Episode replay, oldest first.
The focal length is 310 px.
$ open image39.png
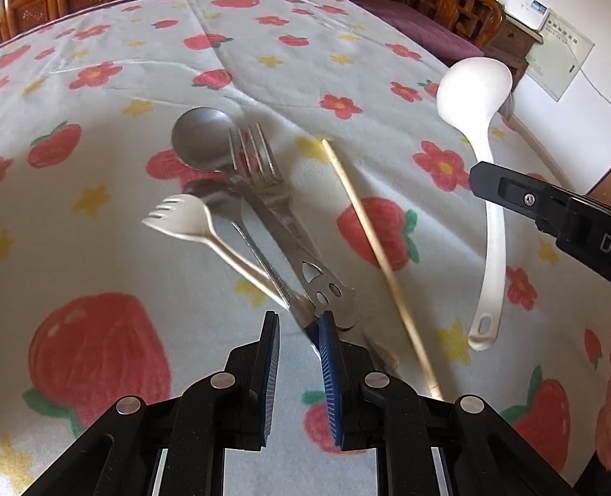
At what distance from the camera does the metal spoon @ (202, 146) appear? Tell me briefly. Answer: Looks like 17.5 cm.
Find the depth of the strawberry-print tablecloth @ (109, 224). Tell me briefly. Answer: Roughly 14.5 cm.
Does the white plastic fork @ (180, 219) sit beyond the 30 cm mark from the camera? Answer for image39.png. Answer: no
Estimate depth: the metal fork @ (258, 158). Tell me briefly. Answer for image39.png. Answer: Roughly 18.5 cm from the viewpoint.
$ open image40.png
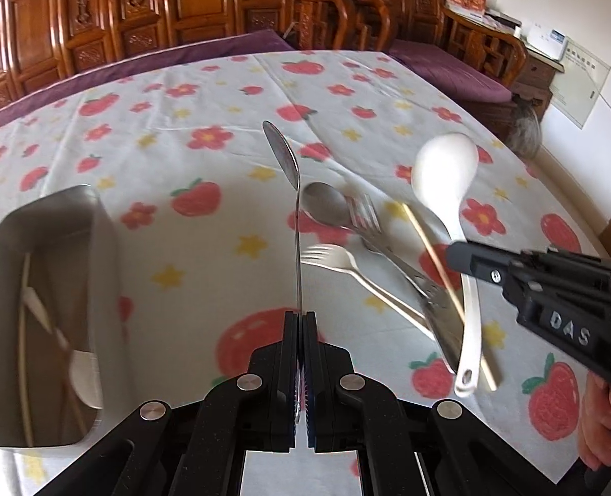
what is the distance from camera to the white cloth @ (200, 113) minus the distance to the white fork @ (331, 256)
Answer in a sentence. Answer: I'd say 14.2 cm.
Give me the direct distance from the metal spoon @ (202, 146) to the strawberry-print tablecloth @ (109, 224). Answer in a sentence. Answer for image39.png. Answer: They're about 7.3 cm apart.
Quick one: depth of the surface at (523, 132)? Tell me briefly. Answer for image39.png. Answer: Around 132.9 cm.
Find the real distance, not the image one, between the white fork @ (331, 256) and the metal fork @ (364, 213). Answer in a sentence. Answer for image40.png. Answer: I get 7.0 cm.
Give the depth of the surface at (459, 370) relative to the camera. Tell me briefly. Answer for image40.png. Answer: Looks like 16.2 cm.
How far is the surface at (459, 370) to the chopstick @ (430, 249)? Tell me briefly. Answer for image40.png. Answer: approx 12.9 cm
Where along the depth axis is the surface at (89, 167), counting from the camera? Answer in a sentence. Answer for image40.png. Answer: It's about 30.8 cm away.
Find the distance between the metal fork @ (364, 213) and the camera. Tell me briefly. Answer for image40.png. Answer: Roughly 28.9 cm.
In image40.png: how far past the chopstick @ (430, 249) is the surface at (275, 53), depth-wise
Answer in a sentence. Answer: The surface at (275, 53) is farther by 29.6 cm.
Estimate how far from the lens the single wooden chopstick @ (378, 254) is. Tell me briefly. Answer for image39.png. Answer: 16.6 cm.
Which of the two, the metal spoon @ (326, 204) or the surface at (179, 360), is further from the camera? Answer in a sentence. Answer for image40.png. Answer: The metal spoon @ (326, 204) is the farther one.
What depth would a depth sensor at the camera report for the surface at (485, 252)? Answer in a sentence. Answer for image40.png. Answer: I'd say 15.5 cm.
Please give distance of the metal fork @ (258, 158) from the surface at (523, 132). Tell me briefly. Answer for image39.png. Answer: About 178.9 cm apart.
